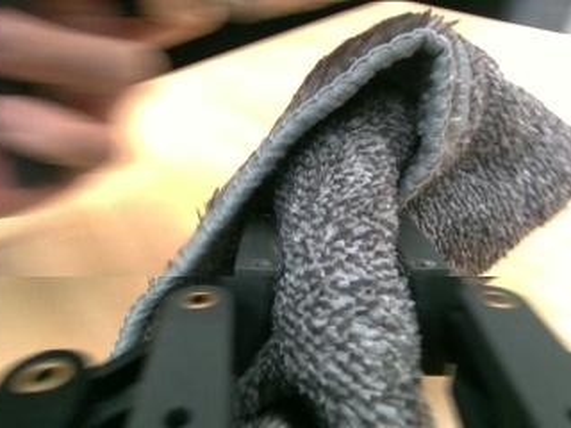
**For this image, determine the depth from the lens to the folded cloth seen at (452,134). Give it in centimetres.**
I'd estimate 9cm.

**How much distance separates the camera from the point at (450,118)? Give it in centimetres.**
The depth is 9cm.

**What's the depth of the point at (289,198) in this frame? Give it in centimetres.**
It's about 9cm away.

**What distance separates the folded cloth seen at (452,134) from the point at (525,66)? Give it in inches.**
Looks like 15in.

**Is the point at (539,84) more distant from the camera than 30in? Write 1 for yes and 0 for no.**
0

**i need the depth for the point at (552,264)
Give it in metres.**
It's 0.21m away.

